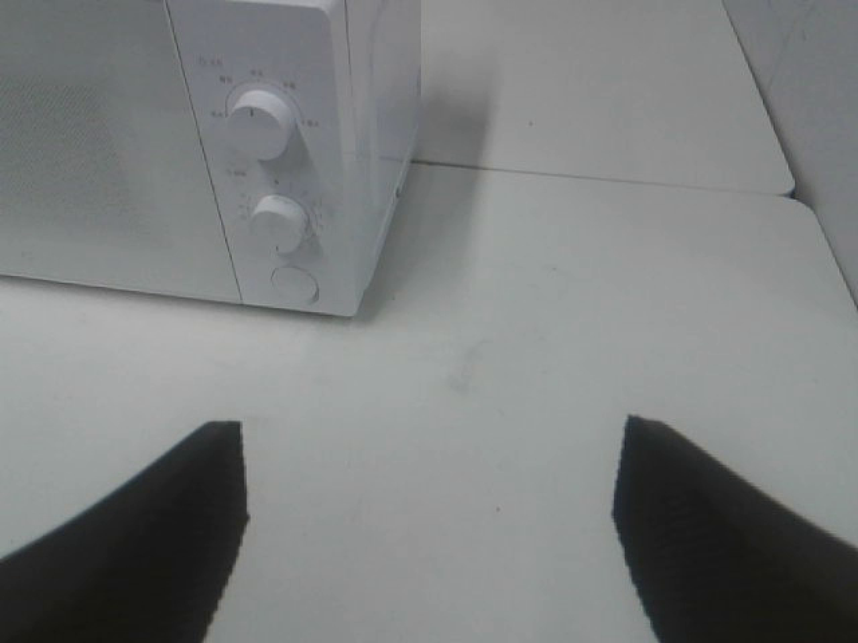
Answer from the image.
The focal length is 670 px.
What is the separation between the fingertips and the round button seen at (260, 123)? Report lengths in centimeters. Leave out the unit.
31.7
